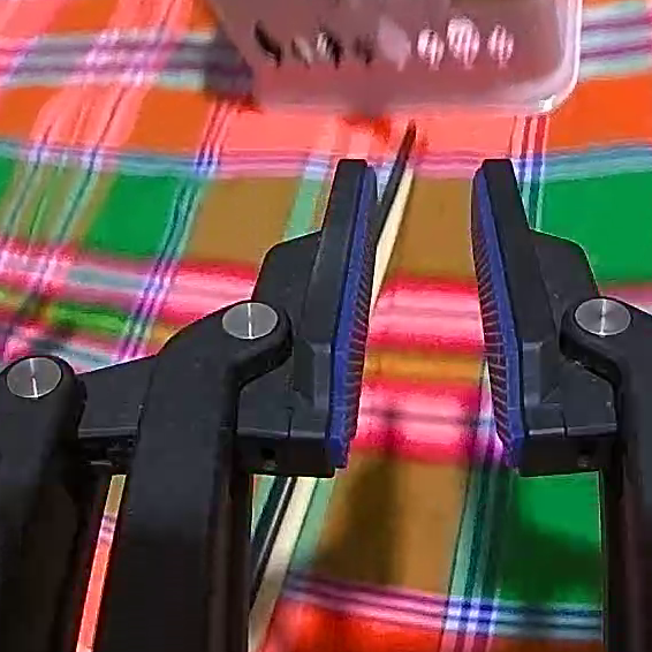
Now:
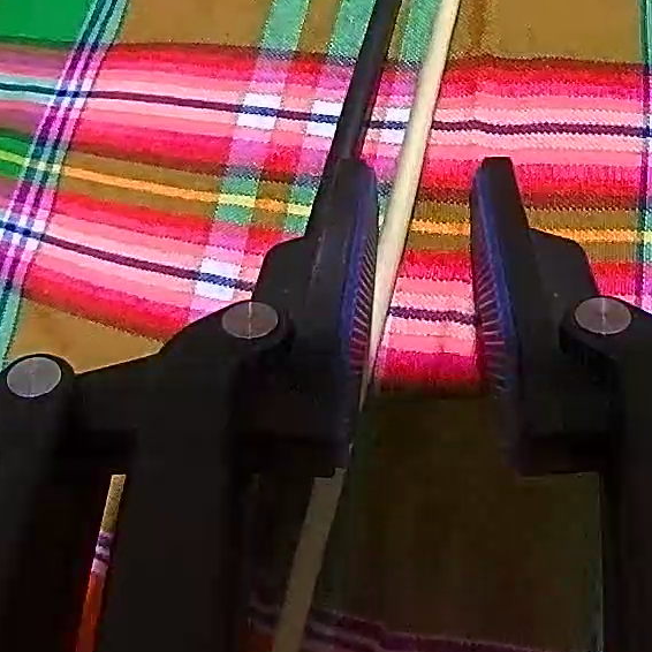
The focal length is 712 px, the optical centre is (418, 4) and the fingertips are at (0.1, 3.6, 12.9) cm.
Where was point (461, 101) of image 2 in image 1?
[388, 296]
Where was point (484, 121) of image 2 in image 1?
[402, 309]
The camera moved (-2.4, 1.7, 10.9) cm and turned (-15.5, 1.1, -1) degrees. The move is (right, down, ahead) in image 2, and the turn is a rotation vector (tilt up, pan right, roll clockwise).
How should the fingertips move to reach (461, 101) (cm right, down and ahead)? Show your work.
Match in image 1: (388, 296)
Lens distortion: large, but it has little effect on this depth
Corrected for the turn = (388, 296) rotated by (15.5, -1.1, 1) degrees = (374, 88)
Disparity in x = 374 - 461 = -87 px
Pixels from centre = 374 - 418 = -44 px
Depth = (focal length * move right - pixels from centre * move ahead) / disparity = (712 * (-2.4) - (-44) * 10.9) / (-87) = (-1708.8 - (-479.6)) / (-87) = -1229.2 / (-87) = 14.1 cm
Right of the camera = (x - centre x) * depth / focal length = (461 - 418) * 14.1 / 712 = 0.9 cm
Down from the camera = (y - centre y) * depth / focal length = (101 - 4) * 14.1 / 712 = 1.9 cm
From the fingertips = (right, down, depth) - fingertips = (0.9, 1.9, 14.1) - (0.1, 3.6, 12.9) = (0.8, -1.7, 1.2) cm
Between the fingers? no
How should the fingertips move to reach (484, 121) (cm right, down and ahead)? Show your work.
Match in image 1: (402, 309)
Lens distortion: large, but it has little effect on this depth
Corrected for the turn = (402, 309) rotated by (15.5, -1.1, 1) degrees = (387, 100)
Disparity in x = 387 - 484 = -97 px
Pixels from centre = 387 - 418 = -31 px
Depth = (focal length * move right - pixels from centre * move ahead) / disparity = (712 * (-2.4) - (-31) * 10.9) / (-97) = (-1708.8 - (-337.9)) / (-97) = -1370.9 / (-97) = 14.1 cm
Right of the camera = (x - centre x) * depth / focal length = (484 - 418) * 14.1 / 712 = 1.3 cm
Down from the camera = (y - centre y) * depth / focal length = (121 - 4) * 14.1 / 712 = 2.3 cm
From the fingertips = (right, down, depth) - fingertips = (1.3, 2.3, 14.1) - (0.1, 3.6, 12.9) = (1.2, -1.3, 1.2) cm
Between the fingers? maybe
